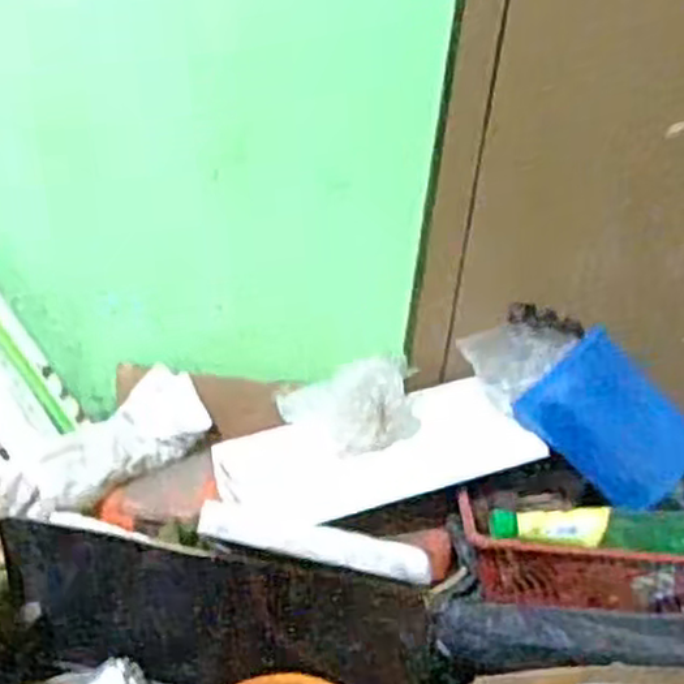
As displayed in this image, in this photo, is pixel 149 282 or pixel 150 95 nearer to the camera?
pixel 150 95

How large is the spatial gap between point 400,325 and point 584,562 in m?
0.341

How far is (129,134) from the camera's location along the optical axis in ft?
3.311

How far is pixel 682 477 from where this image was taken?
3.565ft

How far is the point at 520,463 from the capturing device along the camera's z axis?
1.037 meters

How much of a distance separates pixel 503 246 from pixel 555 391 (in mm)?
205

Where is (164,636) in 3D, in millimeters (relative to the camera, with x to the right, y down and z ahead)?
(-180, 300, 928)

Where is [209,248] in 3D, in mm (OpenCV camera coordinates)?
(-151, -103, 1081)

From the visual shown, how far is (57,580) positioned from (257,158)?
486 mm

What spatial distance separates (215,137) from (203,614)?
496mm

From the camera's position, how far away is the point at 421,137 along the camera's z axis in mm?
1061

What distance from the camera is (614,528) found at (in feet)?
3.306

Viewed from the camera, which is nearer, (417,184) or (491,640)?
(491,640)

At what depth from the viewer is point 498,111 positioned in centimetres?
109.0

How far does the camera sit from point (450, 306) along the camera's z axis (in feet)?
3.794

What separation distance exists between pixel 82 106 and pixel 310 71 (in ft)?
0.763

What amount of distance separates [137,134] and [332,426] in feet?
1.207

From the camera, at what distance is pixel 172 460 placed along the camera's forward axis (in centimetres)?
110.6

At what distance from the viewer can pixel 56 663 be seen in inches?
35.17

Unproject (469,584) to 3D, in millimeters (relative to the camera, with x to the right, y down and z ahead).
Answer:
(134, 257, 1004)
